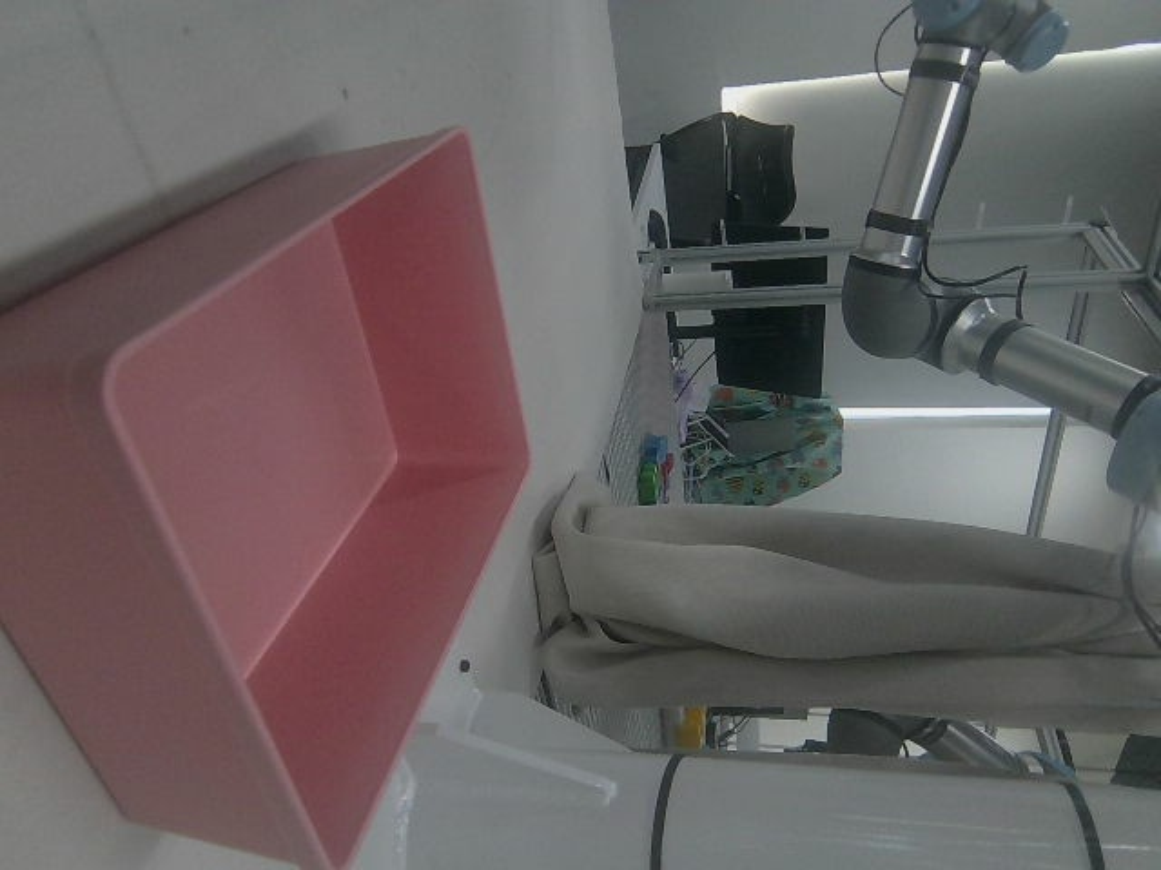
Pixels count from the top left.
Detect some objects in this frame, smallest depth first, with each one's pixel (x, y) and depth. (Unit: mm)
- pink plastic box: [263, 459], 461 mm
- beige cloth: [679, 604], 892 mm

